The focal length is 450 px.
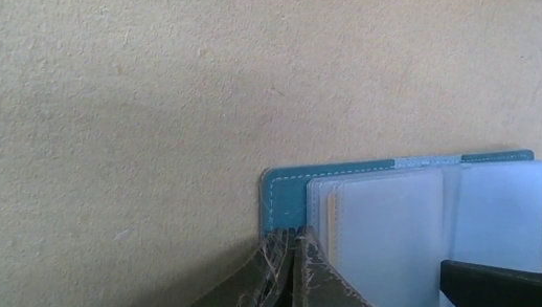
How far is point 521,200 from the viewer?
0.203 meters

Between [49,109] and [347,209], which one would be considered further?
[347,209]

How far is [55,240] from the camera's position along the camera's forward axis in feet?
0.394

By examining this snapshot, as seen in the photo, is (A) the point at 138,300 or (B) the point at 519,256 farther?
(B) the point at 519,256

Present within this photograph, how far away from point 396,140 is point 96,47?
114 mm

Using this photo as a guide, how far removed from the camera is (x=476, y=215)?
193 millimetres

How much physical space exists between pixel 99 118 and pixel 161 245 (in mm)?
40

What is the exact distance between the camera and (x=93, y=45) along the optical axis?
12.1 centimetres

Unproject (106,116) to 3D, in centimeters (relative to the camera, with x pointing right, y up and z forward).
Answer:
(-4.3, 1.0, 12.3)

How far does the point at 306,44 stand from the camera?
0.153 metres

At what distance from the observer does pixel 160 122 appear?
13.1cm

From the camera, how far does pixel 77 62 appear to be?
119 mm

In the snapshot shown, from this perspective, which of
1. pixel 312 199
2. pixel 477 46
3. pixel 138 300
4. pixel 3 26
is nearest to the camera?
pixel 3 26

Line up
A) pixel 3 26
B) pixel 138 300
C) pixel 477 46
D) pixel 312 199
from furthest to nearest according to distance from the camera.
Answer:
pixel 477 46, pixel 312 199, pixel 138 300, pixel 3 26

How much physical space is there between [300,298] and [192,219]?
0.199ft

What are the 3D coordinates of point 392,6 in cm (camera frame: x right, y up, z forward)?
(4.8, 5.7, 17.2)

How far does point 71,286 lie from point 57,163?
3.2 cm

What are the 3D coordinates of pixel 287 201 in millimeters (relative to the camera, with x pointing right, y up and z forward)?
(6, -16, 153)

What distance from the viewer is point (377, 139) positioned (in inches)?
6.84

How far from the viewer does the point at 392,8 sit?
17.2 cm

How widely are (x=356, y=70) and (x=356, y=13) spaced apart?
0.021 metres

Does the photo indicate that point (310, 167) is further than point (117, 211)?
Yes

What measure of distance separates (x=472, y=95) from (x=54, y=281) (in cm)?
18.1
